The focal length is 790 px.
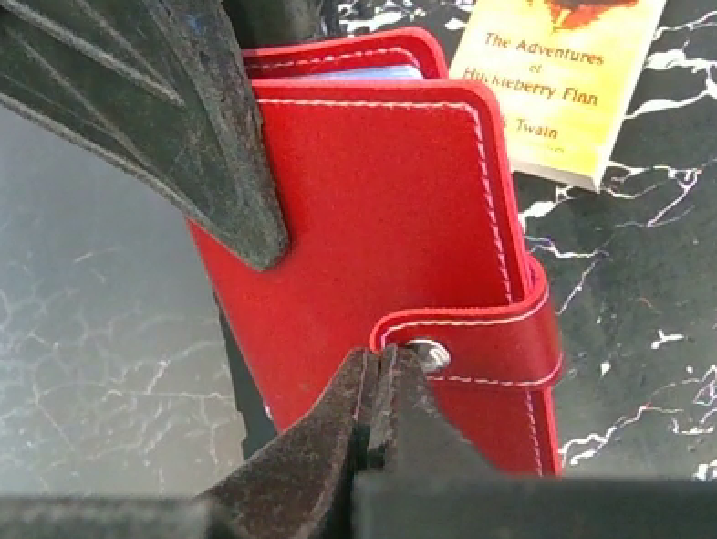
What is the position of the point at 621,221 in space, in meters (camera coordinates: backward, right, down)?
(-0.428, 0.146, -0.026)

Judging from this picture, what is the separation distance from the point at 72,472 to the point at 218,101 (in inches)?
18.47

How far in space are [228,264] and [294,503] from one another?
0.323 feet

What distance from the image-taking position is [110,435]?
1.758 feet

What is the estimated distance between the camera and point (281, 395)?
18.8 centimetres

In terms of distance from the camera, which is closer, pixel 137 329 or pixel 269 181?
pixel 269 181

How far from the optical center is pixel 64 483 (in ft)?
1.780

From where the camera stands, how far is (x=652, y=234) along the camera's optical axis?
1.375ft

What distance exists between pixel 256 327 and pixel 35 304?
0.465 meters

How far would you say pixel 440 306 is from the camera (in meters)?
0.142

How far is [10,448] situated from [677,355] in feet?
1.479

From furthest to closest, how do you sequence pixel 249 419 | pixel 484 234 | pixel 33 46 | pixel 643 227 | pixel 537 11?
1. pixel 249 419
2. pixel 537 11
3. pixel 643 227
4. pixel 33 46
5. pixel 484 234

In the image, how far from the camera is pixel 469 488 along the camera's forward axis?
0.035 m

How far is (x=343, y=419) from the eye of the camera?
106 millimetres

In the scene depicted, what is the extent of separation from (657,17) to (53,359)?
45.5 centimetres

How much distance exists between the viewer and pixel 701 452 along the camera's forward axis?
38.3 cm

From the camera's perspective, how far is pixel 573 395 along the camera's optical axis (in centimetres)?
41.6

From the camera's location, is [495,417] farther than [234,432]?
No

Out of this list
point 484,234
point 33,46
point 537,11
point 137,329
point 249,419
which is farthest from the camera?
point 137,329

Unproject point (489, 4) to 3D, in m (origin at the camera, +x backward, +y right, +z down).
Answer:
(-0.472, 0.080, -0.159)

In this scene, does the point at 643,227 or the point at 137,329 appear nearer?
the point at 643,227

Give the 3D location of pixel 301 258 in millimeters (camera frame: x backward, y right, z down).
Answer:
(-156, -11, -2)

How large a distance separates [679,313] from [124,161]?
0.331 metres
